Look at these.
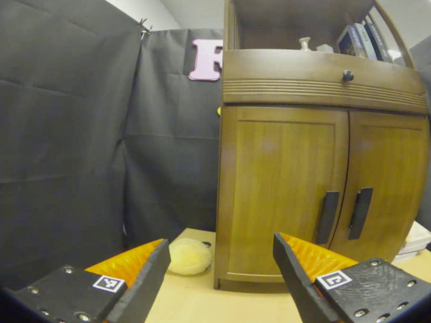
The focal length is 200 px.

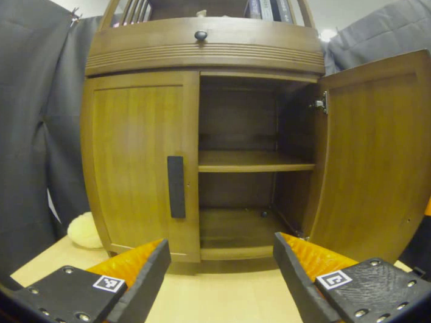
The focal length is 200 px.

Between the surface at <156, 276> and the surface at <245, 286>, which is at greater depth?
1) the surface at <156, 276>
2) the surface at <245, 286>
2
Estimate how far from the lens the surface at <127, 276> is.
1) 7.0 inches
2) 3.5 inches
2
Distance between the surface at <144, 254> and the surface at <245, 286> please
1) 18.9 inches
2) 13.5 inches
2
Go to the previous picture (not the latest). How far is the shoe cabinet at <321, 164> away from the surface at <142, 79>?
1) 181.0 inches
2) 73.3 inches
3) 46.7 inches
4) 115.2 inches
3
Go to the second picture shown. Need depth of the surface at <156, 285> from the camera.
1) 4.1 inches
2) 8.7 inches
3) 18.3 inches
1
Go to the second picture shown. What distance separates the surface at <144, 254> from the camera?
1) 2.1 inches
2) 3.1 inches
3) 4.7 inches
3
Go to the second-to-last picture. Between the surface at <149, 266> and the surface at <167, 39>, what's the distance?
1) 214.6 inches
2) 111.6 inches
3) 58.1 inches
3
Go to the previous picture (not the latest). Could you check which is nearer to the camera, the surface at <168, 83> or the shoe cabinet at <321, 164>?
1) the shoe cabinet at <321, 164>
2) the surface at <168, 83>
1
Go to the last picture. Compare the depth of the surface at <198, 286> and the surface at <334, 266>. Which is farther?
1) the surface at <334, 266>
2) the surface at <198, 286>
2
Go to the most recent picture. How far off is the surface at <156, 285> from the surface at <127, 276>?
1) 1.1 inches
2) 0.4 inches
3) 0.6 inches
1
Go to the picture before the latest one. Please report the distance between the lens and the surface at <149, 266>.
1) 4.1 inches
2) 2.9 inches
1
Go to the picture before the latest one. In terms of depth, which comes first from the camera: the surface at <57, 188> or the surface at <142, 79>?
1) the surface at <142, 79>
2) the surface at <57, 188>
2
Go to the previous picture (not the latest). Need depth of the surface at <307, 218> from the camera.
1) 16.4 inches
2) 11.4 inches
1
